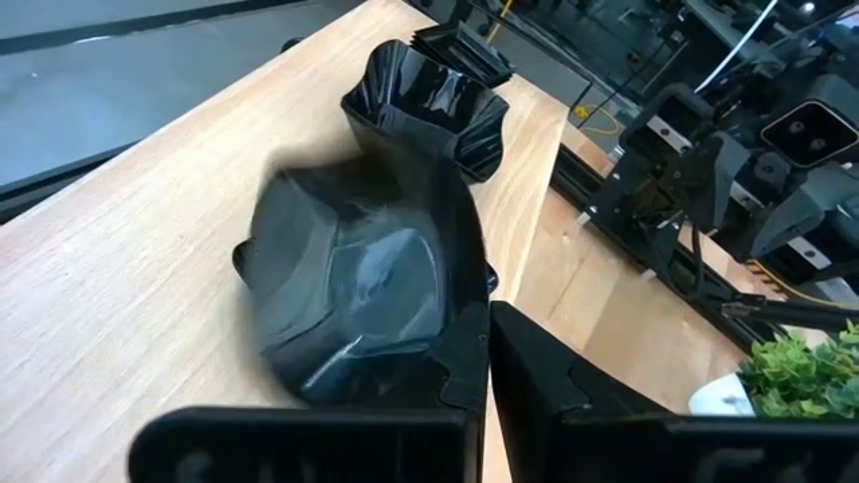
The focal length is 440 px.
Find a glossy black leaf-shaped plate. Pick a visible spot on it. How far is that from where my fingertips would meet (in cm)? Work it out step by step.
Where the fingertips would meet: at (473, 322), depth ≈ 11.0 cm
Glossy black leaf-shaped plate: at (416, 105), depth ≈ 25.6 cm
Forward = object depth - fingertip depth = 25.6 - 11.0 = 14.6 cm
Right of the fingertips ≈ -2.0 cm
Down from the fingertips ≈ -10.2 cm
Total distance = √(forward² + right² + down²) = √(14.6² + (-2.0)² + (-10.2)²) = 17.9 cm
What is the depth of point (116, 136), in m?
1.396
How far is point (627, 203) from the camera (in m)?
0.560
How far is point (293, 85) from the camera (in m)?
0.262
